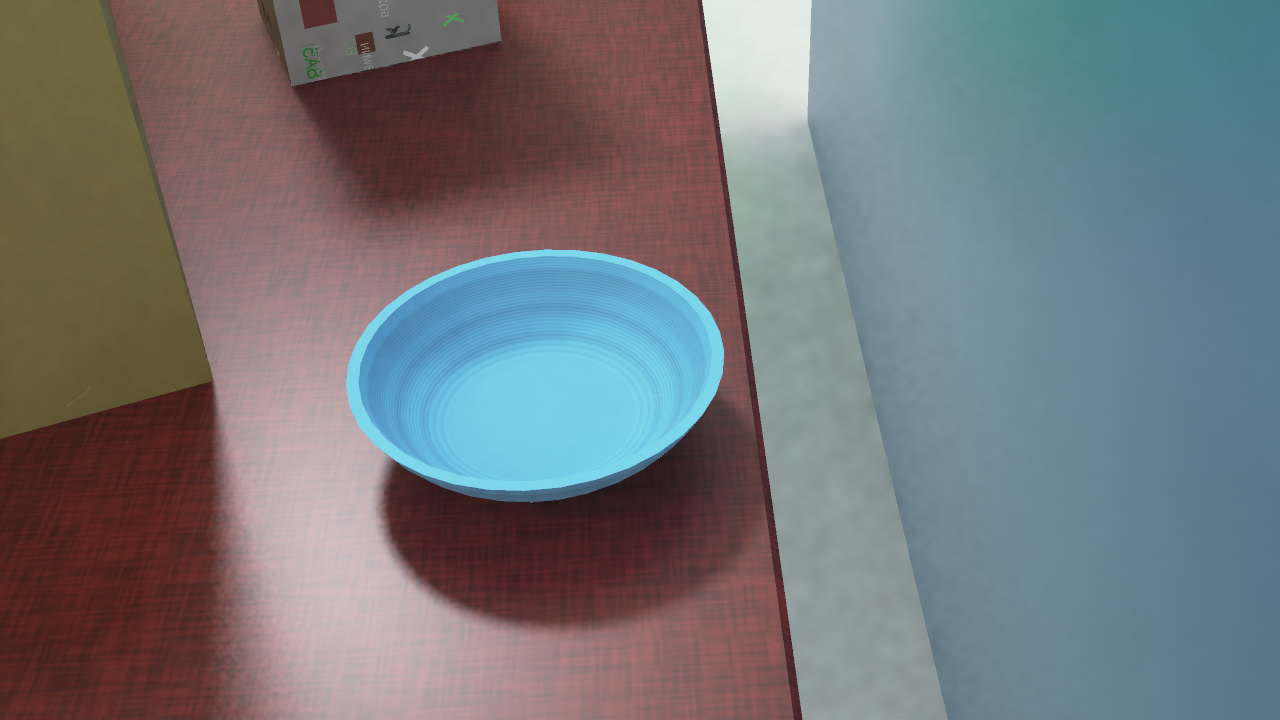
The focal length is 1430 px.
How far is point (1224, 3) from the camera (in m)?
0.533
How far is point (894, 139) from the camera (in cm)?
122.8
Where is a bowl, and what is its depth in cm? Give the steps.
Pixel: (535, 374)
Edges: (347, 376), (721, 376)
Size in the image = 721 - 347 = 374 px
Physical size ≈ 9.1 cm
Depth = focal length · physical size / size in the image = 1430 · 9.1 / 374 = 34.8 cm
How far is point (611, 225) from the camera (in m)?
0.436
